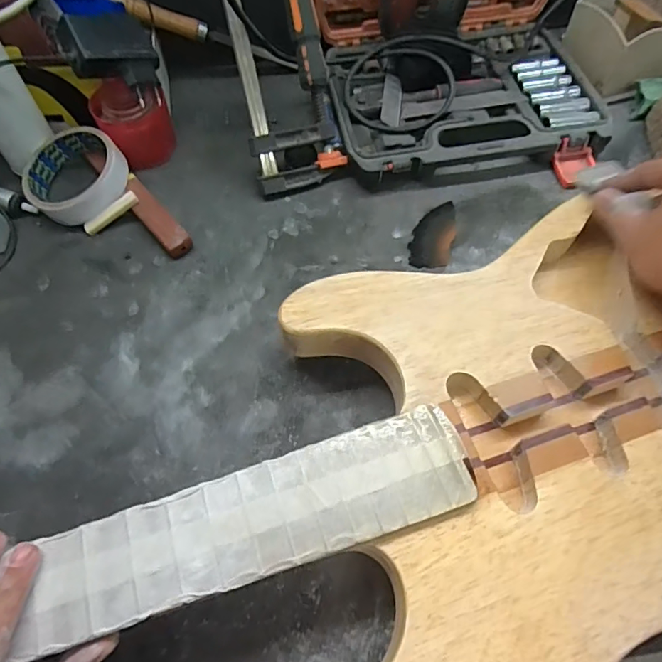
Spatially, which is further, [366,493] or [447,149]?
[447,149]

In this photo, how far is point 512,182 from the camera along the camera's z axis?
0.461 m

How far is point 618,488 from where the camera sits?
277mm

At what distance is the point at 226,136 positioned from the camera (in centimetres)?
49.8

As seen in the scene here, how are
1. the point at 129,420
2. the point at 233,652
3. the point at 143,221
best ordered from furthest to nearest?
1. the point at 143,221
2. the point at 129,420
3. the point at 233,652

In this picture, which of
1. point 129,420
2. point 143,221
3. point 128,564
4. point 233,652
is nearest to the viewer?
point 128,564

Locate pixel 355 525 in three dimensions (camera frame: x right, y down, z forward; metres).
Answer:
(0.013, 0.100, 0.256)

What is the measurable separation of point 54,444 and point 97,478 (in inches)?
1.63

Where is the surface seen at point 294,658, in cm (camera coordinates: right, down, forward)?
(-2.1, 18.6, 28.1)

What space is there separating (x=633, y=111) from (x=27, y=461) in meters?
0.621

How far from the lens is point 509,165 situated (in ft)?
1.544

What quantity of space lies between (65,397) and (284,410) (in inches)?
6.26

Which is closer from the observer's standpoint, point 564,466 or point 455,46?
point 564,466

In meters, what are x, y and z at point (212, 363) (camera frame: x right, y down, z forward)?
(-0.089, 0.025, 0.375)

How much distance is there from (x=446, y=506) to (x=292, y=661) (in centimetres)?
12.6

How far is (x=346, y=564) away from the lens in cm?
30.2

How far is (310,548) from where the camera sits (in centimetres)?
24.9

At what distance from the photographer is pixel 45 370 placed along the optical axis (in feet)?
1.216

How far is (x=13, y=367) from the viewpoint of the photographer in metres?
0.370

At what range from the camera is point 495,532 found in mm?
264

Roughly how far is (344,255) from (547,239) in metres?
0.160

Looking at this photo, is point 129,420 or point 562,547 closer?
point 562,547

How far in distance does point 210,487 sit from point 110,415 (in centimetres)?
13.3
